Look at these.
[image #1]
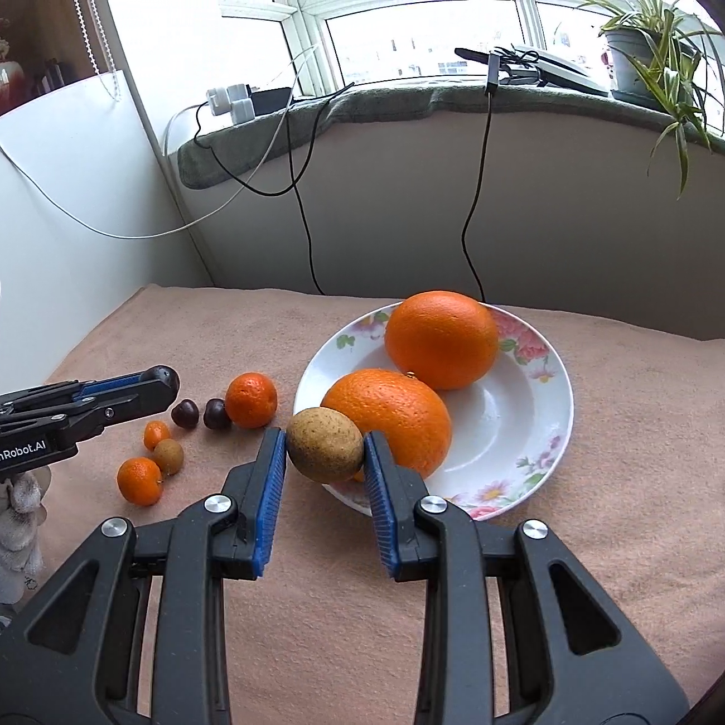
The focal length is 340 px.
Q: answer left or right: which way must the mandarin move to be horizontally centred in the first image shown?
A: Right
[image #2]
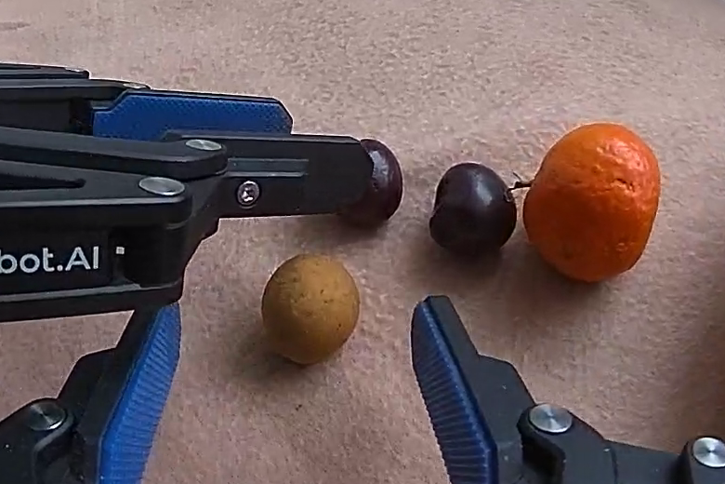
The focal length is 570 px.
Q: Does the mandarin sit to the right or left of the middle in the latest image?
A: Right
